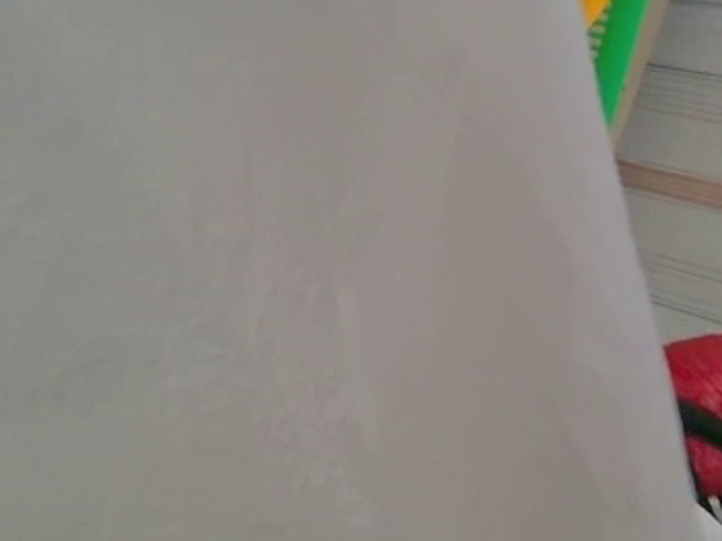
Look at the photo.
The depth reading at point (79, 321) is 7.5 in.
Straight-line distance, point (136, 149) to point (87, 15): 1.4 in.
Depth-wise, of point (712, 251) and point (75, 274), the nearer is point (75, 274).
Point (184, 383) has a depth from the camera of 7.4 in.
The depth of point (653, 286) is 31.4 in.
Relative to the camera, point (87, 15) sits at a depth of 8.0 in.
